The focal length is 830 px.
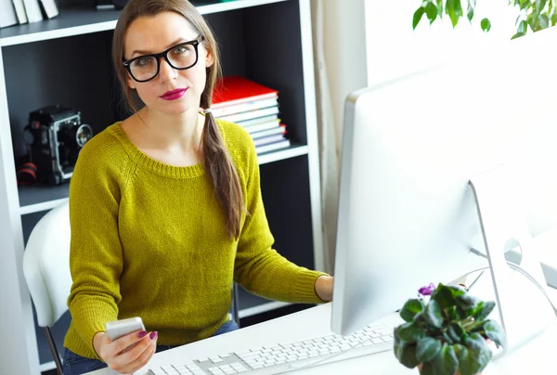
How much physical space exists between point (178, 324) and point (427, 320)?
742 millimetres

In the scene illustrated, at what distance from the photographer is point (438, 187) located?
1101 mm

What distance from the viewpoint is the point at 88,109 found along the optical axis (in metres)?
2.47

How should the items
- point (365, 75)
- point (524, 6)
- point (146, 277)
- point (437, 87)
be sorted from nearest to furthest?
point (437, 87) → point (146, 277) → point (524, 6) → point (365, 75)

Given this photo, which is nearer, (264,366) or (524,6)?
(264,366)

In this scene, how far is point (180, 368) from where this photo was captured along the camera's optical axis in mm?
1272

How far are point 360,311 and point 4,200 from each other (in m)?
1.24

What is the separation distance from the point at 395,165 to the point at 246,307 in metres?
1.53

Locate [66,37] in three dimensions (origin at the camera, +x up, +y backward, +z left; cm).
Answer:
(44, -240, 62)

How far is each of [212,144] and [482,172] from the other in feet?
2.02

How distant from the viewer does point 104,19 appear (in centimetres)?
211

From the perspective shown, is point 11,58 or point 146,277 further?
point 11,58

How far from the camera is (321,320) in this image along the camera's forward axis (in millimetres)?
1432

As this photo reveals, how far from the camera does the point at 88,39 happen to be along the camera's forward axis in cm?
243

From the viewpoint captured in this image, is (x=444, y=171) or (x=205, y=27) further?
(x=205, y=27)

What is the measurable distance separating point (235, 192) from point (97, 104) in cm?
102

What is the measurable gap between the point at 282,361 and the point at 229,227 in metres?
0.39

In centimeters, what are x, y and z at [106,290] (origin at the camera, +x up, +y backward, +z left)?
(-18, -149, 31)

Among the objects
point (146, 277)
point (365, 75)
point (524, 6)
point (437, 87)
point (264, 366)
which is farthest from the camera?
point (365, 75)

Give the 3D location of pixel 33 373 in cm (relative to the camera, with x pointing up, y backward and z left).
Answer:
(-49, -216, 64)

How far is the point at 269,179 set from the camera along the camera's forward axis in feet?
8.69

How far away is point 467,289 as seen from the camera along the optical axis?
4.61 ft

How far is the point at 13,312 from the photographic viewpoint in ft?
7.06
